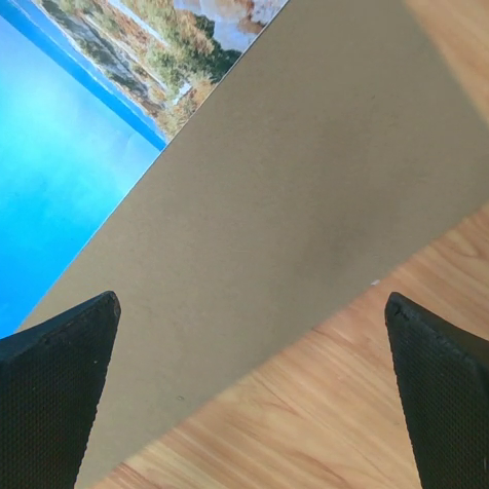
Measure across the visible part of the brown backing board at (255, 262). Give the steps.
Real size ≈ 16.4 cm
Endpoints: (170, 145), (305, 331)
Size in the image = sqrt((305 - 170)^2 + (331 - 145)^2) = 230 px
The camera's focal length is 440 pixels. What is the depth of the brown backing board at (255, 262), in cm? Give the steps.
Depth = focal length * real size / size in the image = 440 * 16.4 / 230 = 31.4 cm
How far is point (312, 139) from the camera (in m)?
0.304
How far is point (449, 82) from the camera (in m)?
0.296
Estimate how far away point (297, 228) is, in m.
0.313
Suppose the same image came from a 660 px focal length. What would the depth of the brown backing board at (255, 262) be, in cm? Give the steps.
Depth = focal length * real size / size in the image = 660 * 16.4 / 230 = 47.1 cm
